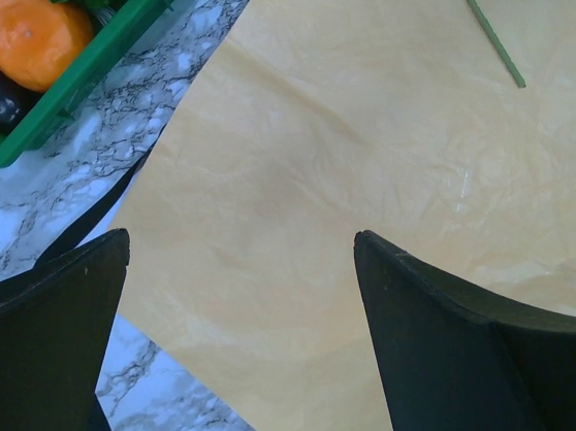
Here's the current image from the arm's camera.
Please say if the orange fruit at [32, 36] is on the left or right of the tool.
left
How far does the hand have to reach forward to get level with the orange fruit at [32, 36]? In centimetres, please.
19.1 centimetres
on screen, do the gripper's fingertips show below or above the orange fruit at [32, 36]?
below
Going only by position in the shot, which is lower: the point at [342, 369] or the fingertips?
the point at [342, 369]
